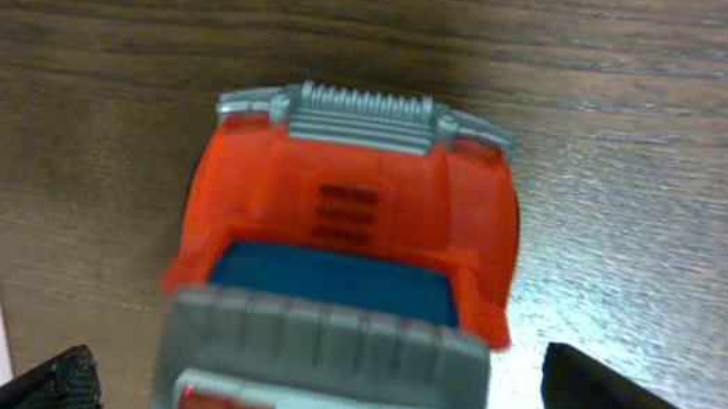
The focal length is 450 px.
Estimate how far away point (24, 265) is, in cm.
13.6
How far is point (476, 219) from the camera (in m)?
0.07
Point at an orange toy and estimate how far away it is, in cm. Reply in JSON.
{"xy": [405, 206], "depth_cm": 6.9}
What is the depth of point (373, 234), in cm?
6.9
